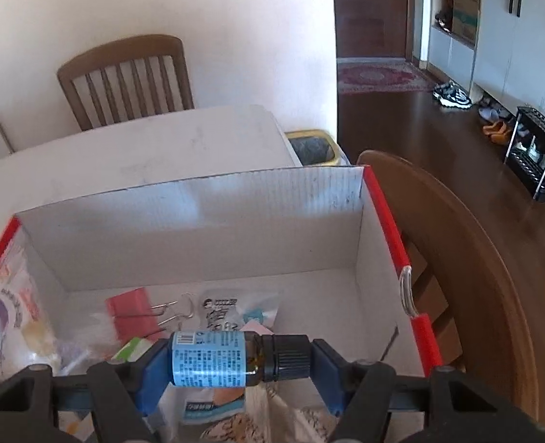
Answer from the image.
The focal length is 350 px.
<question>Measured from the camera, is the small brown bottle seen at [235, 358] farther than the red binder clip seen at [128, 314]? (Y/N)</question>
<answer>N</answer>
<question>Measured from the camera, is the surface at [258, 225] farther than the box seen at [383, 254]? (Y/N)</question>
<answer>Y</answer>
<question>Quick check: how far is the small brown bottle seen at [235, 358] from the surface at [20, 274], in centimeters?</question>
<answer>Around 12.1cm, point to point.</answer>
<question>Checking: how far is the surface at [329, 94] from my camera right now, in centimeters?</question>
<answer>About 125.4cm from the camera.</answer>
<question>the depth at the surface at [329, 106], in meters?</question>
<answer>Approximately 1.287m.</answer>
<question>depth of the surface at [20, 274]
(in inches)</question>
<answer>That's 5.8in.</answer>
